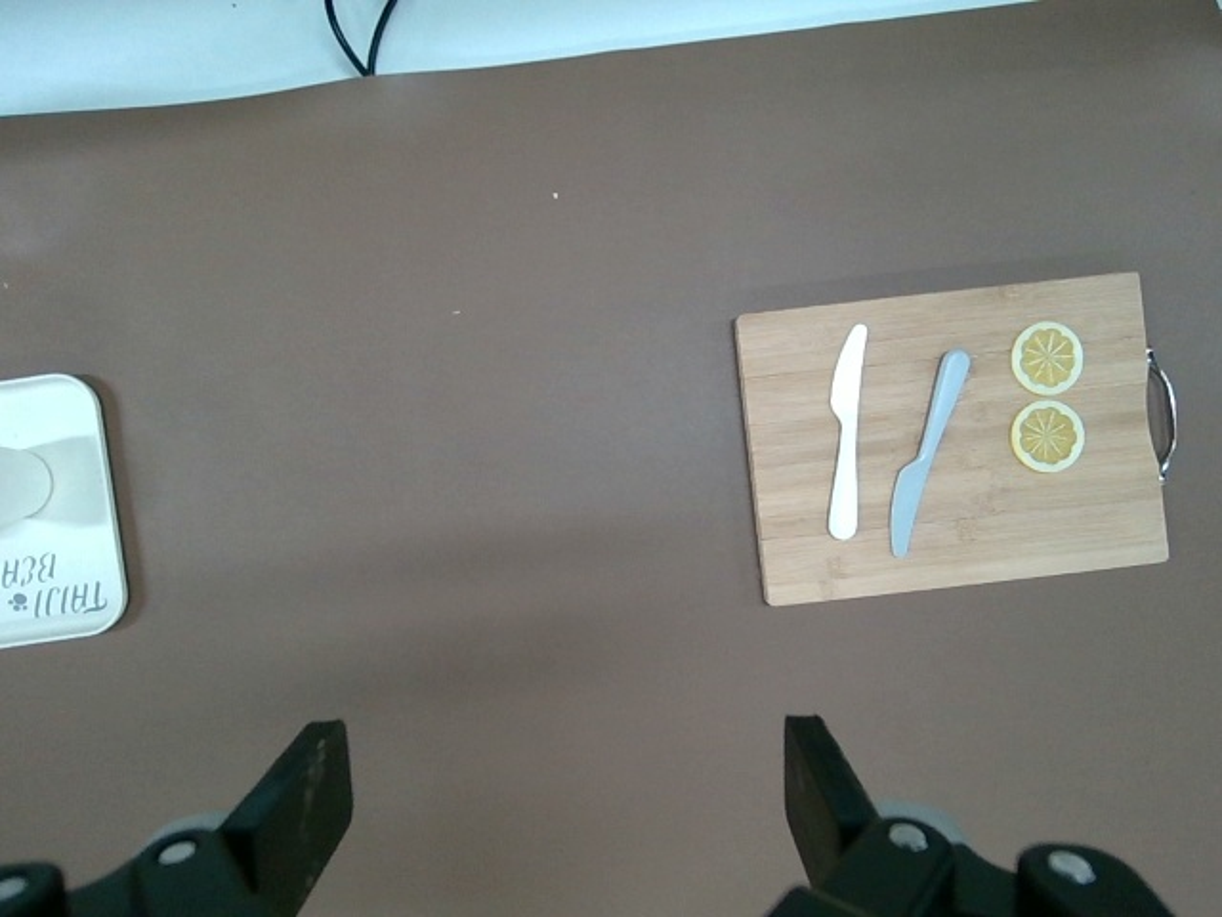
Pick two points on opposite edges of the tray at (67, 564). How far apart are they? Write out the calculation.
Physical size ~ 22.2 cm
Opposite edges: (64, 375), (64, 639)
Size in pixels = 639 - 375 = 264 px
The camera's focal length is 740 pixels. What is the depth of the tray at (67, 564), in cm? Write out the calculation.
Distance = focal length * physical size / size in pixels = 740 * 22.2 / 264 = 62.2 cm
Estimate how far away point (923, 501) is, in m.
0.598
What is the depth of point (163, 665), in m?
0.621
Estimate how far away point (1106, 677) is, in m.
0.608
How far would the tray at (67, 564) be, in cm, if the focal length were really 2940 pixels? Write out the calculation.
Distance = focal length * physical size / size in pixels = 2940 * 22.2 / 264 = 247.2 cm
